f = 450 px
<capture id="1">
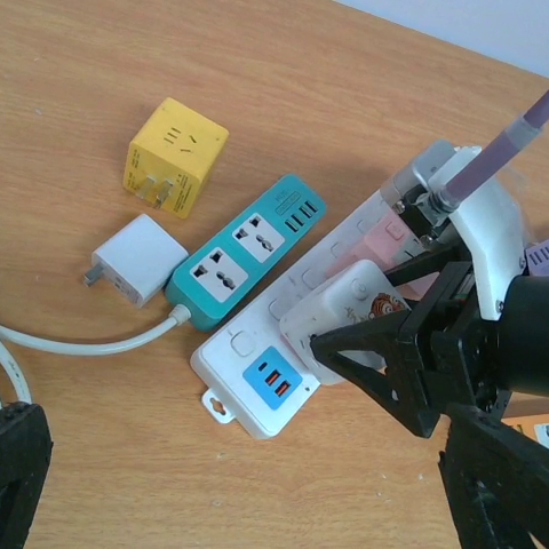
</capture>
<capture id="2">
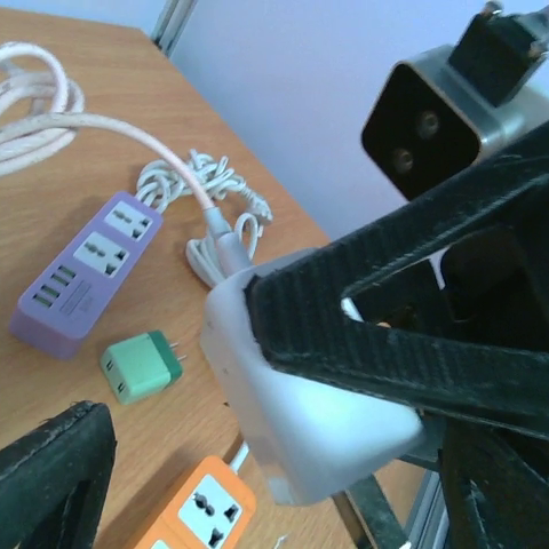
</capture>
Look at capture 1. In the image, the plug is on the left.
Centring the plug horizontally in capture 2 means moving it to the right.
